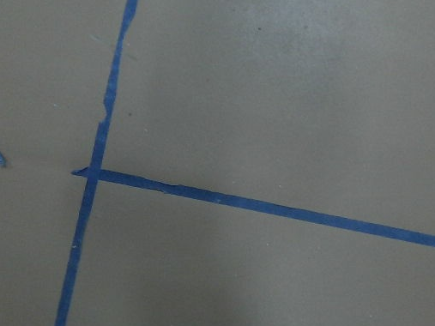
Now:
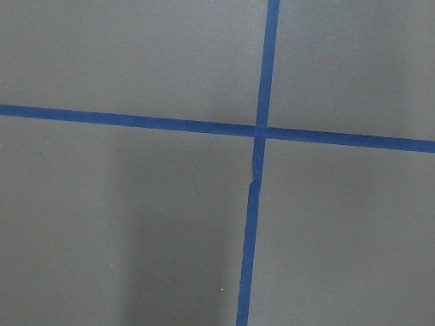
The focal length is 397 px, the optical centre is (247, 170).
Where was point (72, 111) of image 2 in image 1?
[347, 220]
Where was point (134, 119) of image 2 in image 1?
[410, 235]
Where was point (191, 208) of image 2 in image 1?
out of view
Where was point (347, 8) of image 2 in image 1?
out of view
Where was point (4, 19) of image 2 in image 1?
[283, 114]
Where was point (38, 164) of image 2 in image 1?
[307, 270]
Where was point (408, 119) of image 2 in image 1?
out of view
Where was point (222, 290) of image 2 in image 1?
out of view
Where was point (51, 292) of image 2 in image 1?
out of view
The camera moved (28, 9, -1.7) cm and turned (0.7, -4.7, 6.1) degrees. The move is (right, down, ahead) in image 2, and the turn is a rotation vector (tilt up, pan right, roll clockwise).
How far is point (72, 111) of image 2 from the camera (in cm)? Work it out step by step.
Match in image 1: (347, 220)
Lens distortion: small
Corrected for the turn = (347, 220) rotated by (-0.7, 4.7, -6.1) degrees = (388, 213)
Parallax in x = 388 - 72 = 316 px
Pixels from centre = 388 - 247 = 141 px
Depth = (focal length * move right - pixels from centre * move ahead) / parallax = (397 * 28 - 141 * (-1.7)) / 316 = (11116 - (-239.7)) / 316 = 11355.7 / 316 = 35.9 cm
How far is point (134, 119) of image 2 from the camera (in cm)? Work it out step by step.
Match in image 1: (410, 235)
Lens distortion: small
Corrected for the turn = (410, 235) rotated by (-0.7, 4.7, -6.1) degrees = (456, 222)
Parallax in x = 456 - 134 = 322 px
Pixels from centre = 456 - 247 = 209 px
Depth = (focal length * move right - pixels from centre * move ahead) / parallax = (397 * 28 - 209 * (-1.7)) / 322 = (11116 - (-355.3)) / 322 = 11471.3 / 322 = 35.6 cm
